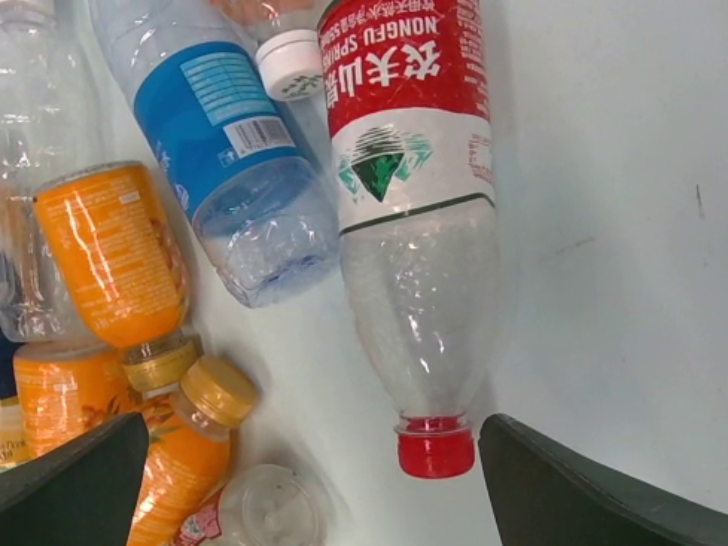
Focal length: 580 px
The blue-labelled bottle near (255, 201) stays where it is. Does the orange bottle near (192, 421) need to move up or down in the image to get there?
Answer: up
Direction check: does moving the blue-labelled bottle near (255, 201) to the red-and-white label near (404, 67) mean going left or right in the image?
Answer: right
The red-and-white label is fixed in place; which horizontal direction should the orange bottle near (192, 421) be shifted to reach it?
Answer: right
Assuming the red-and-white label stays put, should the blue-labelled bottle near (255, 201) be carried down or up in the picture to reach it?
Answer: up
